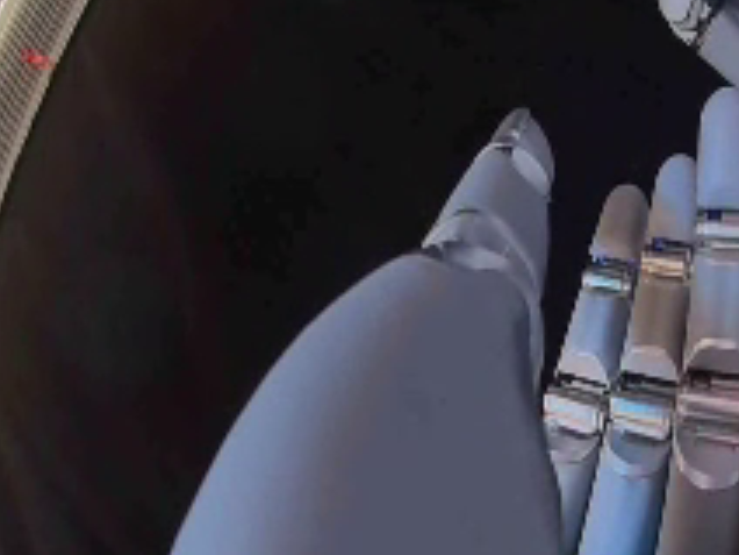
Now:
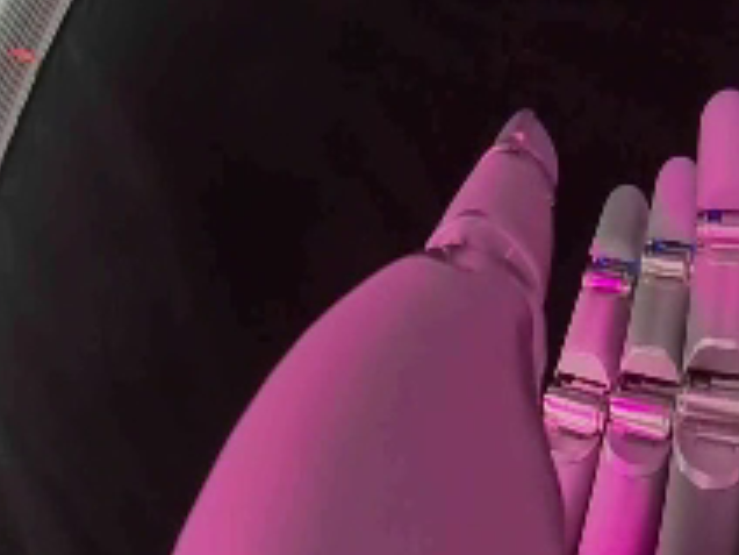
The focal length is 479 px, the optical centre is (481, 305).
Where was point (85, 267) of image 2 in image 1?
[94, 273]
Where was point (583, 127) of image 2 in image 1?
[592, 146]
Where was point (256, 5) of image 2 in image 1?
[266, 15]
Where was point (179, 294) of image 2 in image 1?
[187, 304]
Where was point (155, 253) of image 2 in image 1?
[163, 262]
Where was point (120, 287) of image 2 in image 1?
[128, 295]
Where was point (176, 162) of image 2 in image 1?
[185, 171]
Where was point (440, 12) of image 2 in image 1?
[450, 26]
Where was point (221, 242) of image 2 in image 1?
[229, 254]
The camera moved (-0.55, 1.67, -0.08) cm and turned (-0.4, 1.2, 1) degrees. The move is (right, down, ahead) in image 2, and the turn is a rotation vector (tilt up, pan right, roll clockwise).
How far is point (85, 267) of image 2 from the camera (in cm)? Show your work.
Match in image 1: (94, 273)
Lens distortion: too large to triangulate
Estimated depth ≈ 71.2 cm
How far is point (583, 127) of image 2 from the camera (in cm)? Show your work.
Match in image 1: (592, 146)
Lens distortion: too large to triangulate
Estimated depth ≈ 64.8 cm
